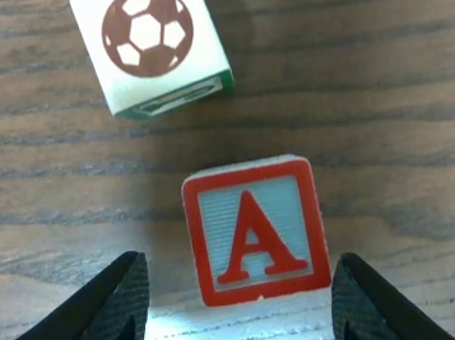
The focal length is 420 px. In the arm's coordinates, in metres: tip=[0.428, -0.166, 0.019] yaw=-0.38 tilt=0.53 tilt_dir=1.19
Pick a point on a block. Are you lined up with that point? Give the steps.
Block: at (255, 232)
Spot straight below the gripper: (232, 274)
Offset right in the image ≈ 0.005 m
Offset up in the image ≈ 0.011 m
Image right, in the arm's axes = (cos(yaw), sin(yaw)) = (cos(-0.38), sin(-0.38)) = (0.929, -0.371)
Image up, in the arm's axes = (-sin(yaw), cos(yaw)) = (0.371, 0.929)
Move = offset right × image right + offset up × image up = 0.005 × (0.929, -0.371) + 0.011 × (0.371, 0.929) = (0.009, 0.008) m
New position = tip + move = (0.428, -0.166) + (0.009, 0.008) = (0.437, -0.158) m
Length of the move = √(0.009² + 0.008²) = 0.012 m
Lined up (within 0.02 m)? 0.012 < 0.02, so yes
